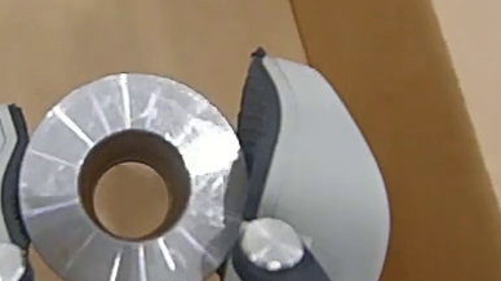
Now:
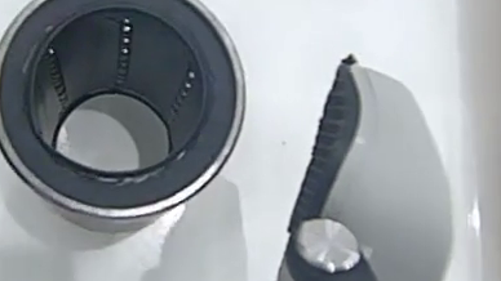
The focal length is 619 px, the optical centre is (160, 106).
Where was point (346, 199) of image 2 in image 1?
moved
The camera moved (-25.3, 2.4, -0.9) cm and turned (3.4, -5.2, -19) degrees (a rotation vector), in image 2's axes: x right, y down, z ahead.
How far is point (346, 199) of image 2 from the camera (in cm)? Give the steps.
Match in image 1: it moved, so can't triangulate
Estimated depth ≈ 9.7 cm
